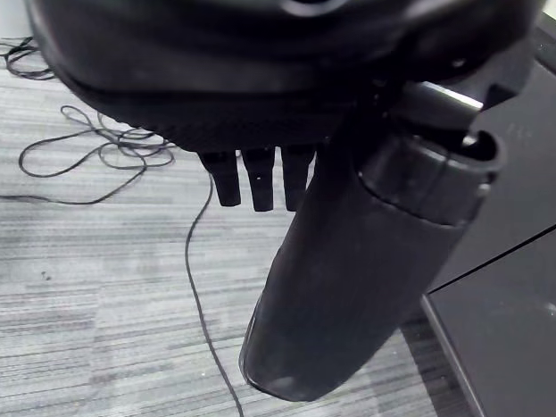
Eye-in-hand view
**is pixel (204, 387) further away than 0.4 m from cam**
yes

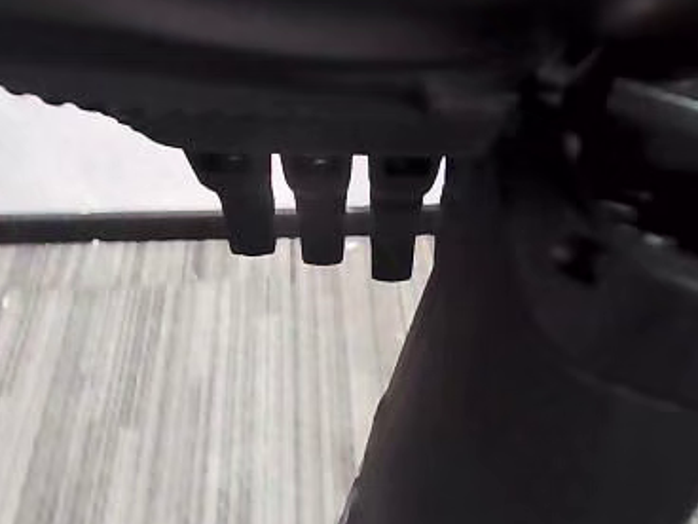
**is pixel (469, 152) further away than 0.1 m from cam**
no

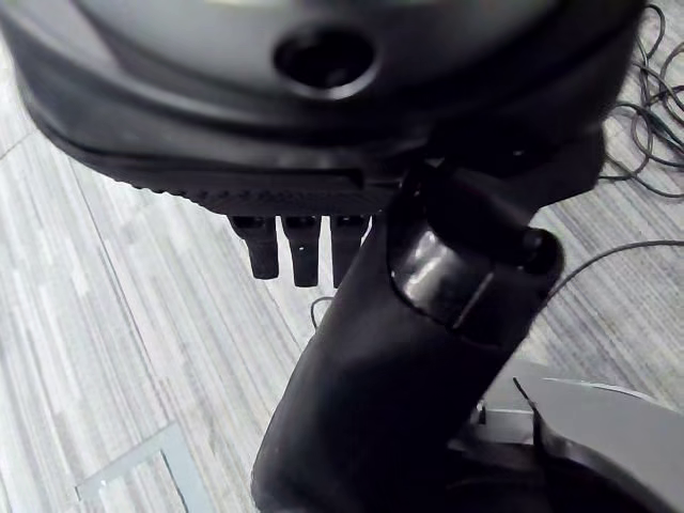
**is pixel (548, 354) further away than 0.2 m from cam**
yes

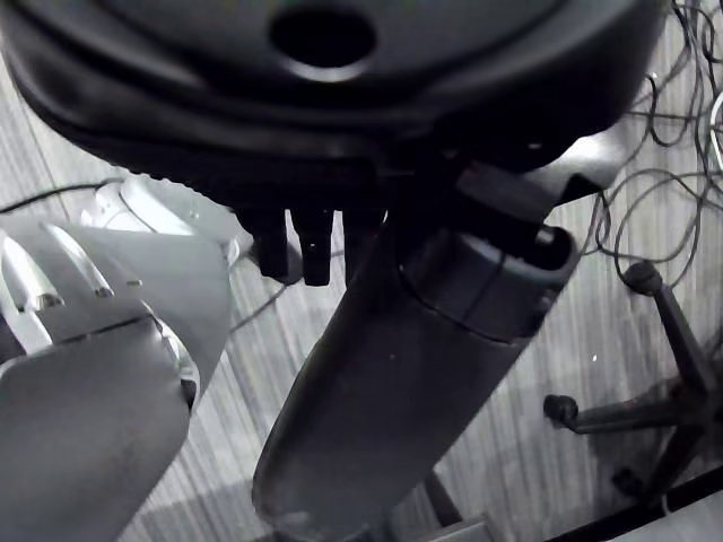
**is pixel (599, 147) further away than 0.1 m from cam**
no

